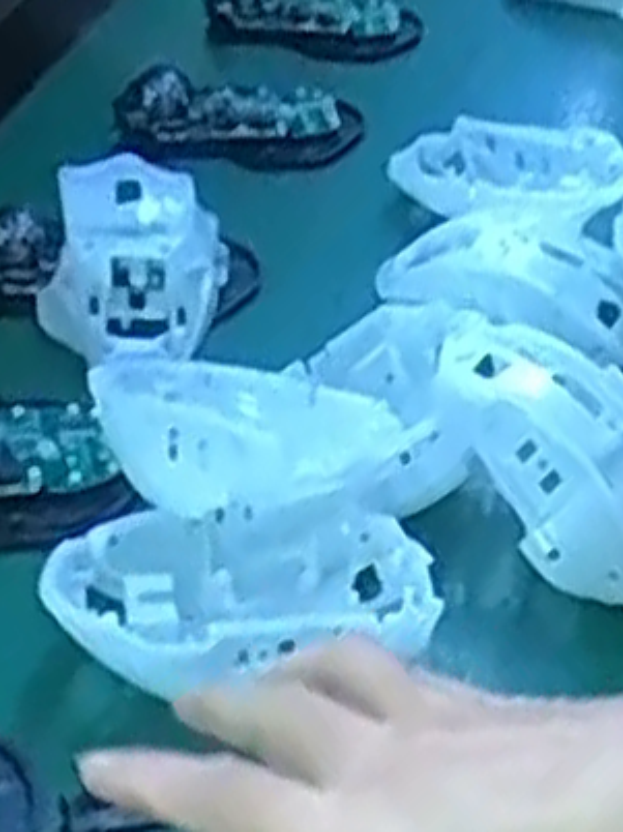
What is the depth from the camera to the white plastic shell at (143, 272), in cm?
58.6
